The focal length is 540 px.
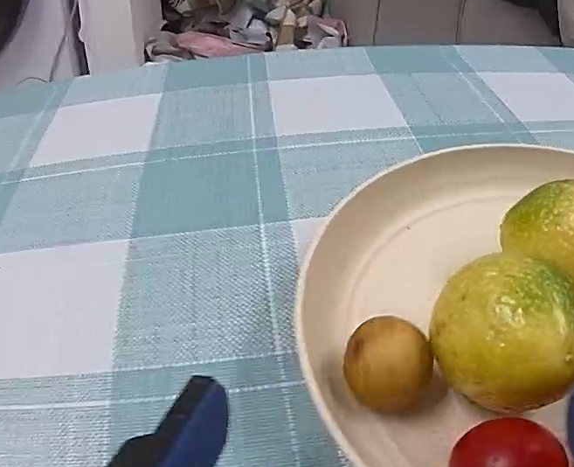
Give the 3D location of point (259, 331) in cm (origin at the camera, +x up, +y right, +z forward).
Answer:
(-3.7, -1.1, 20.2)

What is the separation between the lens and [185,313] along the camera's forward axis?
0.693 ft

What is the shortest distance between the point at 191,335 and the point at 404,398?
0.087 meters

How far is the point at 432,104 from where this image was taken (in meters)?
0.338

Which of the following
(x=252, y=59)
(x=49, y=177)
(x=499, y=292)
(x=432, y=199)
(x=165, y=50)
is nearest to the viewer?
(x=499, y=292)

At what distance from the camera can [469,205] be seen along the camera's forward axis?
235 millimetres

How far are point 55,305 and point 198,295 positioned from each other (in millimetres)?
66

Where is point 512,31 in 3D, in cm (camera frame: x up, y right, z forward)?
(46.7, 49.6, 108.6)

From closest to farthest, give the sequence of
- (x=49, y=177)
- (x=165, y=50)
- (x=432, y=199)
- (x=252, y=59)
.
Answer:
1. (x=432, y=199)
2. (x=49, y=177)
3. (x=252, y=59)
4. (x=165, y=50)

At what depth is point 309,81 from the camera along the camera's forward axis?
0.370 metres

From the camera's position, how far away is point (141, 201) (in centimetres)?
27.2

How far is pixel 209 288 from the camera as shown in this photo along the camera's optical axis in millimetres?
221

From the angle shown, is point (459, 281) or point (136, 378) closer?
point (459, 281)

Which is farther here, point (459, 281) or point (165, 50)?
point (165, 50)

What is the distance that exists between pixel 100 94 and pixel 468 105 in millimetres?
267

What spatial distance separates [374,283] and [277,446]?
0.243 feet

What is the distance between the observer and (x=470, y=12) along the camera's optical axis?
1.064 m

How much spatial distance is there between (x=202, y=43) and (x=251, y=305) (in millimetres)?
1418

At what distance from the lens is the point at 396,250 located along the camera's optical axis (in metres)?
0.217

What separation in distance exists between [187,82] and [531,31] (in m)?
1.003

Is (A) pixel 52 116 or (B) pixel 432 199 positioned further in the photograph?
(A) pixel 52 116

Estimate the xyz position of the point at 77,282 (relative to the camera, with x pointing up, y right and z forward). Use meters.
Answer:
(-0.021, -0.096, 0.229)

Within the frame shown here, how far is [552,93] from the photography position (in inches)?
13.82
